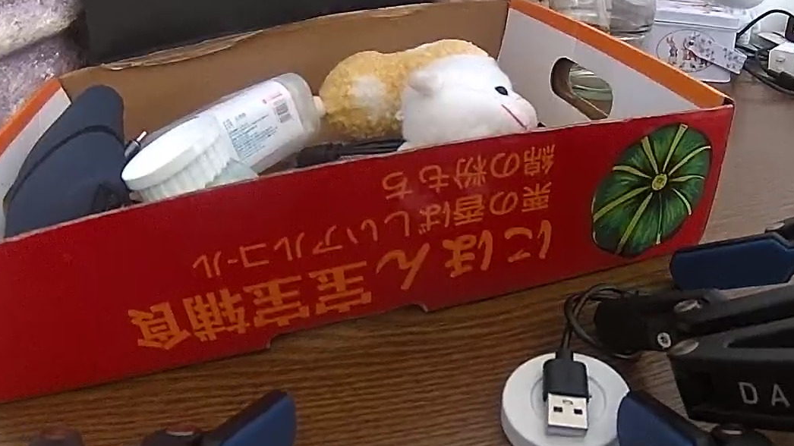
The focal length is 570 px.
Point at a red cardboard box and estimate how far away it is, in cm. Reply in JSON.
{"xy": [152, 287], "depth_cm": 16.4}
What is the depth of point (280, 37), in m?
0.338
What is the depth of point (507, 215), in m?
0.195
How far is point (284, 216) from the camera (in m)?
0.166
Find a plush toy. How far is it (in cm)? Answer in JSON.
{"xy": [456, 98], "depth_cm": 24.6}
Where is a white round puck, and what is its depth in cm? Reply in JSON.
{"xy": [524, 413], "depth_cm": 16.5}
